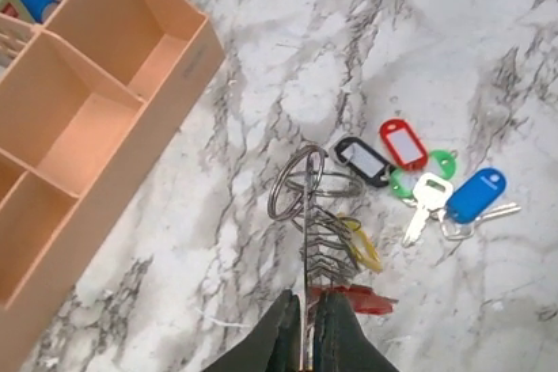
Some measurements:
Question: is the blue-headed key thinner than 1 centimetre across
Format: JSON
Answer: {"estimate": false}

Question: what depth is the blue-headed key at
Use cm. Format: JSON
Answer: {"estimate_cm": 35}

